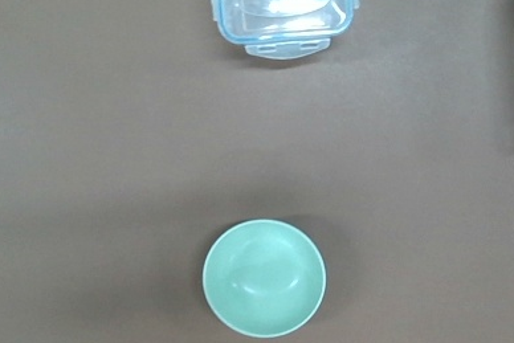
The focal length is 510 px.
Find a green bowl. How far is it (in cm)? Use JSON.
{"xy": [264, 278], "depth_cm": 60.6}
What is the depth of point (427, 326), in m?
0.62
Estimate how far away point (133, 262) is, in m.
0.61
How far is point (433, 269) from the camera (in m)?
0.61
